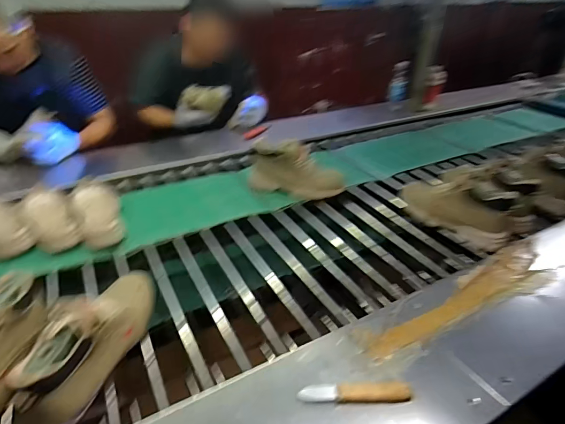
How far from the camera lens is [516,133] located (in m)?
1.50

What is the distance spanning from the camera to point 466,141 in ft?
4.98

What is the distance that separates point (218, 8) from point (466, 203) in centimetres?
115.8

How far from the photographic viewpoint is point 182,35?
147.8 centimetres

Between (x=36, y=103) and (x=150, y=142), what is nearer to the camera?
(x=36, y=103)

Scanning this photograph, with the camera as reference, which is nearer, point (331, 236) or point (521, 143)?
point (331, 236)

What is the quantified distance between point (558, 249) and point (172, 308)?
3.949ft

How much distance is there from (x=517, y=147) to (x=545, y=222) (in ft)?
1.18

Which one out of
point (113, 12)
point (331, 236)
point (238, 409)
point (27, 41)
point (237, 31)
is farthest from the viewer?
point (237, 31)

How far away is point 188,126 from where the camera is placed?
154.6cm

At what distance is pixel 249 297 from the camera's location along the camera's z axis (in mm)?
775

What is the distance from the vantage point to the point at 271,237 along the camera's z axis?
0.97m

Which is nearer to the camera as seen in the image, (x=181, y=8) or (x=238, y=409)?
(x=238, y=409)

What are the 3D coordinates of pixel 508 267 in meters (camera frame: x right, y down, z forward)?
(0.472, 0.116, 0.799)

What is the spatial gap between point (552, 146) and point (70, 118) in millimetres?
1613

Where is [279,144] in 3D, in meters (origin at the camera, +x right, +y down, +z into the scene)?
(-0.009, -0.192, 1.083)

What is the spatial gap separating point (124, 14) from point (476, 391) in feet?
4.98

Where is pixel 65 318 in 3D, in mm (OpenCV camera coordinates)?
(-316, 155, 549)

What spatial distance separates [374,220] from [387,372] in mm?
513

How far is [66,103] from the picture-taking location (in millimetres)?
1309

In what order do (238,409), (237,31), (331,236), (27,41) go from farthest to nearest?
(237,31) → (27,41) → (331,236) → (238,409)

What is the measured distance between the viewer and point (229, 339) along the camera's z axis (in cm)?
68.7

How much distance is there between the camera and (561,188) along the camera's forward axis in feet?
3.52
